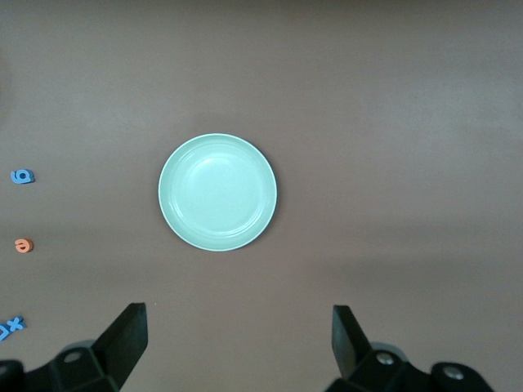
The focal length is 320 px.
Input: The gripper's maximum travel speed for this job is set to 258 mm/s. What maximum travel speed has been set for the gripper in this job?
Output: The maximum travel speed is set to 258 mm/s.
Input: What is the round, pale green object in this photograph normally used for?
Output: It is normally used for serving or holding food.
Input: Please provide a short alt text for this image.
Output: A pale green plate lies on a plain greyish surface, with small colourful pieces at the left and black gripper fingers at the bottom.
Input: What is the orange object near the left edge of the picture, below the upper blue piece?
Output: A small orange character-shaped piece
Input: how wide would u say the green plate @ (218, 192) is
Use cm.
Output: Approximately 20.0 centimeters.
